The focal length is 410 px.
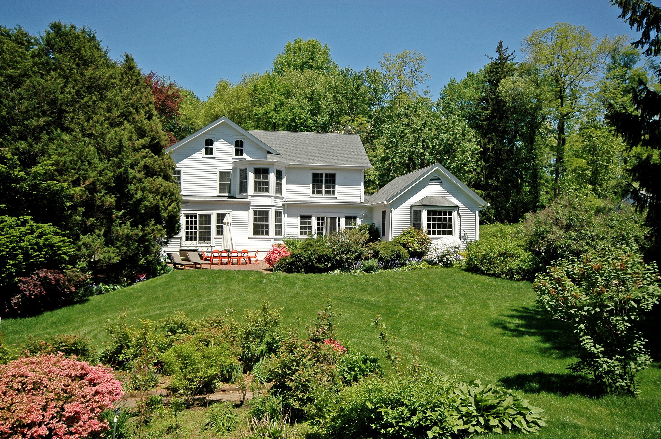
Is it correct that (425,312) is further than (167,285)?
No

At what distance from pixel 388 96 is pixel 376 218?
72.2ft

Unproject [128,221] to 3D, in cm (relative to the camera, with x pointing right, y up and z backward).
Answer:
(-823, -7, -1667)

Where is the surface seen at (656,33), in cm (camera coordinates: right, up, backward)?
(774, 442, -973)

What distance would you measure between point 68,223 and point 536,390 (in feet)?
50.8

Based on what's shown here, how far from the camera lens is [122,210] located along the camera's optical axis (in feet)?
53.7

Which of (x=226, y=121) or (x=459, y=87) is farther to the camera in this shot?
(x=459, y=87)

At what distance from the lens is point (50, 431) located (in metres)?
5.02

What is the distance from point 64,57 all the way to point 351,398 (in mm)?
20282

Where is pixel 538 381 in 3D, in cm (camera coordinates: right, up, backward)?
(390, -304, -769)

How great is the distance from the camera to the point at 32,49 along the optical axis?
60.6 feet

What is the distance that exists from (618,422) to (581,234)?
39.5ft

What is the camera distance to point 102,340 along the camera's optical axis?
37.2 ft

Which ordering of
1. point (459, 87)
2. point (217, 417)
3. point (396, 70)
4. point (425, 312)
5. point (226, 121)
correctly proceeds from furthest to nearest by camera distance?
1. point (459, 87)
2. point (396, 70)
3. point (226, 121)
4. point (425, 312)
5. point (217, 417)

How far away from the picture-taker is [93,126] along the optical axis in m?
17.2

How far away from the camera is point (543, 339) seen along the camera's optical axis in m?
10.4

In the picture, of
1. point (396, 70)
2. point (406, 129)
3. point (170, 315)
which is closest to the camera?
point (170, 315)

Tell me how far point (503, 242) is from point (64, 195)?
17.9m

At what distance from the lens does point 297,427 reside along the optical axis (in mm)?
6109

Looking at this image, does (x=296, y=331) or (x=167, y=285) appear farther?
(x=167, y=285)

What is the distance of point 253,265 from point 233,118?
29646 mm

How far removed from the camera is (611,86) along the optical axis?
1185 inches

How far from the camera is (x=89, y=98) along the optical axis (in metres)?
17.7
